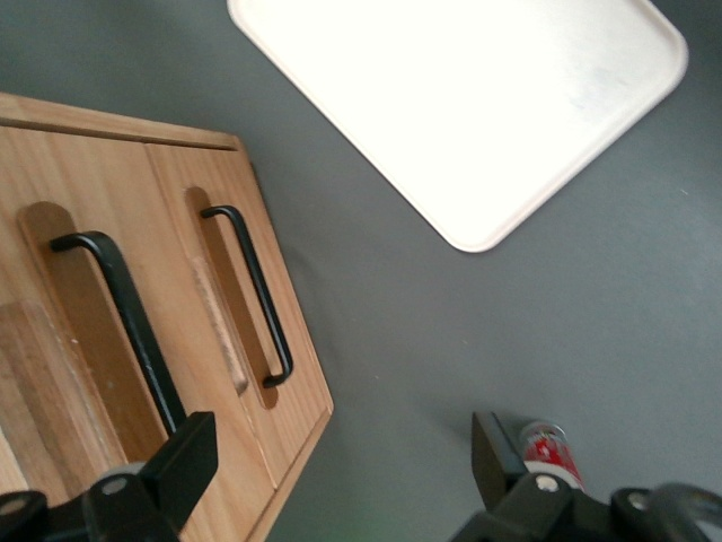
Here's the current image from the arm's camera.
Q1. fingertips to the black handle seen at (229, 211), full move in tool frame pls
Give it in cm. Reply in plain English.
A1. The fingertips will meet the black handle seen at (229, 211) after a gripper-frame move of 10.9cm to the left, 7.6cm up and 23.1cm forward.

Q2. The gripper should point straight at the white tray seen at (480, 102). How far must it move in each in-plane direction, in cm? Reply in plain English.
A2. Lining the jaws up with the white tray requires a translation of 12.1cm to the right and 18.4cm up.

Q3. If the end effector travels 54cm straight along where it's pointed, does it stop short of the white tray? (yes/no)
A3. no

